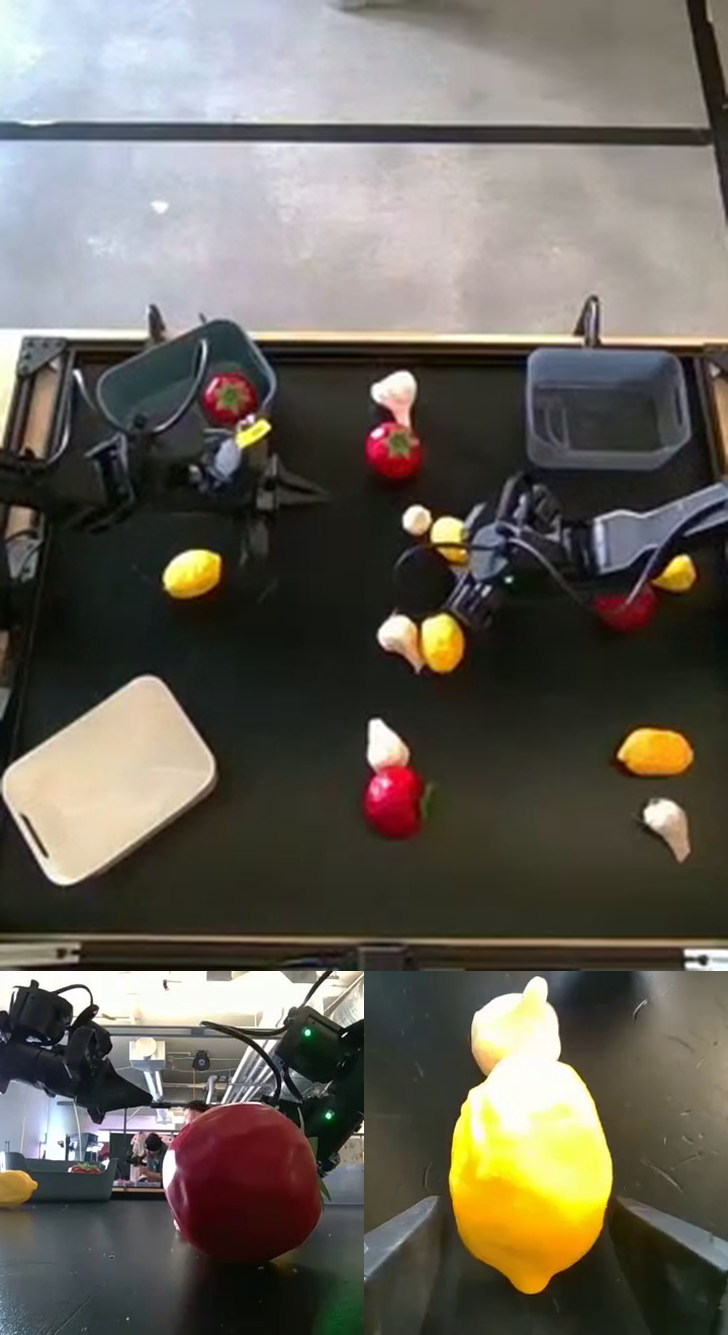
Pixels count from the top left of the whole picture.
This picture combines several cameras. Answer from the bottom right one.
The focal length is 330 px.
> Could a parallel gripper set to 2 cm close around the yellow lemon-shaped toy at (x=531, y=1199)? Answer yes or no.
No.
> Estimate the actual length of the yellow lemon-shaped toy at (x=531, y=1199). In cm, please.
6.8
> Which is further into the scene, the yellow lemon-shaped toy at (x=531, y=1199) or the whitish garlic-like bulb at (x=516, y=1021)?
whitish garlic-like bulb
